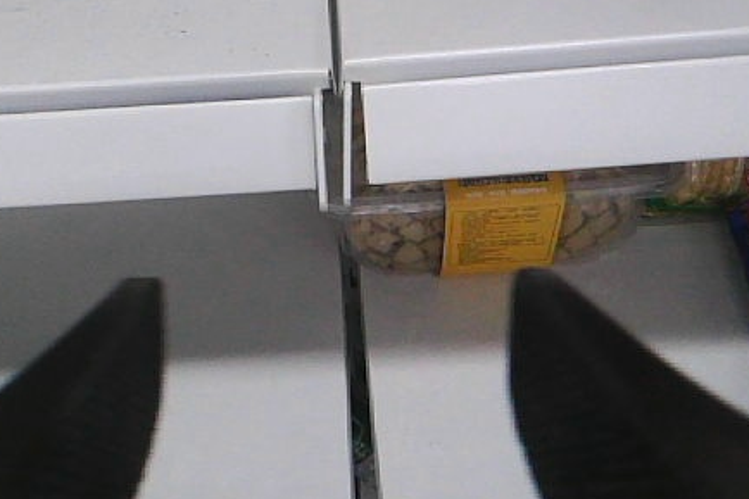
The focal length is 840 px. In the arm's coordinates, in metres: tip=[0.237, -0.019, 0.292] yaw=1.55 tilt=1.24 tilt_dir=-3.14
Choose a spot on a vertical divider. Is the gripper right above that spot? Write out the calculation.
Vertical divider: pixel (344, 185)
Spot straight below the gripper: (338, 455)
Gap right in the picture ≈ 0.002 m
Gap up in the picture ≈ 0.105 m
Picture right, in the arm's axes = (cos(yaw), sin(yaw)) = (cos(1.55), sin(1.55)) = (0.021, 1.000)
Picture up, in the arm's axes = (-sin(yaw), cos(yaw)) = (-1.000, 0.021)
Move = gap right · picture right + gap up · picture up = 0.002 · (0.021, 1.000) + 0.105 · (-1.000, 0.021) = (-0.105, 0.004) m
Target = tip + move = (0.237, -0.019) + (-0.105, 0.004) = (0.132, -0.015) m
Length of the move = √((-0.105)² + 0.004²) = 0.105 m
Lined up (within 0.02 m)? 0.105 ≥ 0.02, so no
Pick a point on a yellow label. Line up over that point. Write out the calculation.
Yellow label: pixel (499, 223)
Spot straight below the gripper: (338, 455)
Gap right in the picture ≈ 0.096 m
Gap up in the picture ≈ 0.288 m
Picture right, in the arm's axes = (cos(yaw), sin(yaw)) = (cos(1.55), sin(1.55)) = (0.021, 1.000)
Picture up, in the arm's axes = (-sin(yaw), cos(yaw)) = (-1.000, 0.021)
Move = gap right · picture right + gap up · picture up = 0.096 · (0.021, 1.000) + 0.288 · (-1.000, 0.021) = (-0.286, 0.102) m
Target = tip + move = (0.237, -0.019) + (-0.286, 0.102) = (-0.049, 0.083) m
Length of the move = √((-0.286)² + 0.102²) = 0.304 m
Lined up already (within 0.02 m)? 0.304 ≥ 0.02, so no
